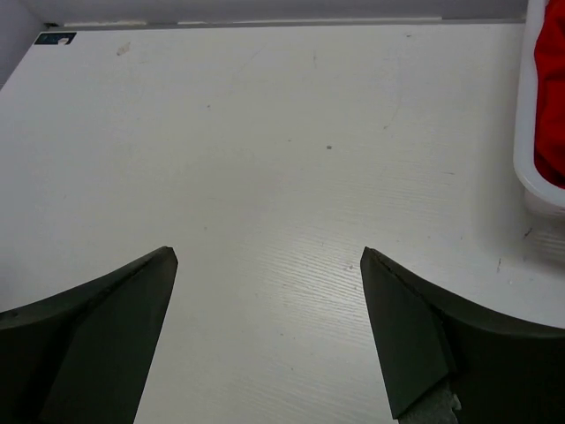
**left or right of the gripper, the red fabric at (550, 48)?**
right

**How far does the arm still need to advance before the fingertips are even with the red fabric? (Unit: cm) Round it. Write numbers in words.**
twenty-one centimetres

